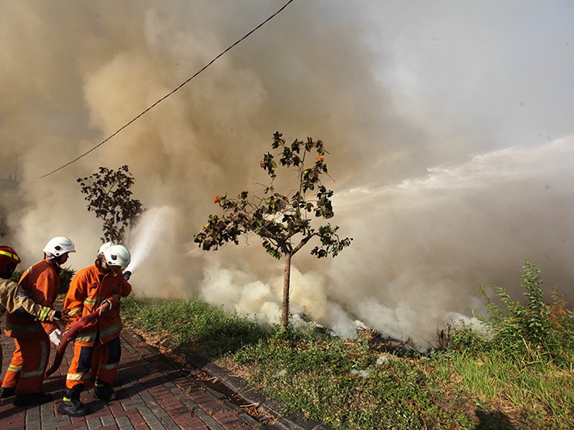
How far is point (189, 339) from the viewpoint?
6667 millimetres

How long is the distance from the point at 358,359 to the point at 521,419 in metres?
2.12

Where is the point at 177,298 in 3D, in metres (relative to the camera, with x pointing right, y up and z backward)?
(-3.79, -2.87, -11.97)

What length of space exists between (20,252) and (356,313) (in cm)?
1887

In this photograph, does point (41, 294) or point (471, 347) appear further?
point (471, 347)

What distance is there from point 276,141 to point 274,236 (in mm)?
1747

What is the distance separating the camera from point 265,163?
6431 millimetres

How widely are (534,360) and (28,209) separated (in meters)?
25.1

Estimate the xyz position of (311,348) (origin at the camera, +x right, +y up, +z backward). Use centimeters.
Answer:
(39, -213, -550)

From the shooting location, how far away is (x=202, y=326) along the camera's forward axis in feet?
23.3

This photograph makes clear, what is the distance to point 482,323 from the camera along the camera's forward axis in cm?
531

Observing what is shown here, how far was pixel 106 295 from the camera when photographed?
14.4ft

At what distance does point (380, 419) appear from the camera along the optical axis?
356cm

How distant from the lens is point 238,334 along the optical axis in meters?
6.62

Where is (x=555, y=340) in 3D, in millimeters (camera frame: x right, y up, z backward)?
(3518, -1652, -4527)

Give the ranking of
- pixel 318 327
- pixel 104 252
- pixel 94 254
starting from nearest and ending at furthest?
pixel 104 252 → pixel 318 327 → pixel 94 254

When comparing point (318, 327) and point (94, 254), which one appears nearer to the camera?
point (318, 327)

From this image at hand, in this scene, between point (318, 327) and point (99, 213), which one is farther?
point (99, 213)

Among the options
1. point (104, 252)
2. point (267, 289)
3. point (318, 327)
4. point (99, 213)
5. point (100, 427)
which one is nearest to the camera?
point (100, 427)

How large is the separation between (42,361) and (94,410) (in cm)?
102

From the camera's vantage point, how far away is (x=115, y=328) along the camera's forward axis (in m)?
4.51

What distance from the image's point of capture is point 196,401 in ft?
13.9

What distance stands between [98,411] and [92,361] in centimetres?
80
